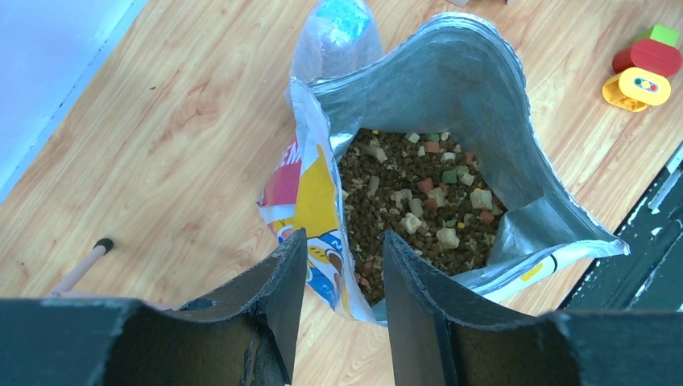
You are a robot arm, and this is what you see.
How much distance separates the camera from the surface at (409, 327) (cm)? No need to be exact. Digits only. 9
Say the depth of the surface at (350, 63). (in cm) No need to be exact. Digits only. 28
What depth does the camera see the surface at (109, 84) at (cm)? No need to be exact. Digits only. 49
What is the distance between the camera and the surface at (291, 37) (cm)? No need to be exact. Digits only. 48
Please report the distance between the lens and the surface at (44, 69). (in cm) No need to be exact. Digits only. 45
